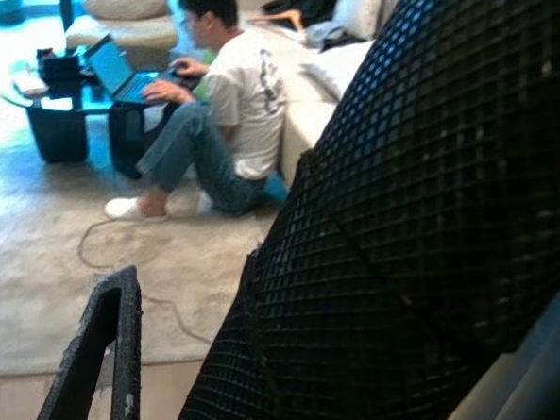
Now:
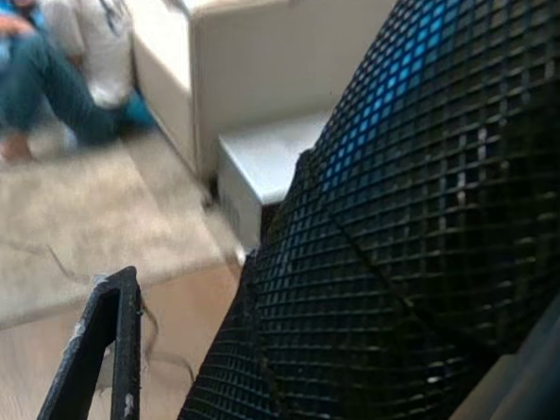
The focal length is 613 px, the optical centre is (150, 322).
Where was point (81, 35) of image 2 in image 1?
[237, 108]
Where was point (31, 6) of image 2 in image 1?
[193, 75]
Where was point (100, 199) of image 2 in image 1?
[226, 264]
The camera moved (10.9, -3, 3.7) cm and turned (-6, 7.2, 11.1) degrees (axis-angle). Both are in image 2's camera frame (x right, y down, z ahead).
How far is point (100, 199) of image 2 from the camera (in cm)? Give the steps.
In image 1: (226, 264)
Lens distortion: small
Corrected for the turn = (226, 264) rotated by (6, -7.2, -11.1) degrees = (131, 193)
Disparity in x = 131 − 100 = 31 px
Pixels from centre = 131 − 150 = -19 px
Depth = (focal length × move right − pixels from centre × move ahead) ÷ disparity = (613 × 10.9 − (-19) × 3.7) ÷ 31 = (6681.7 − (-70.3)) ÷ 31 = 6752 ÷ 31 = 217.8 cm
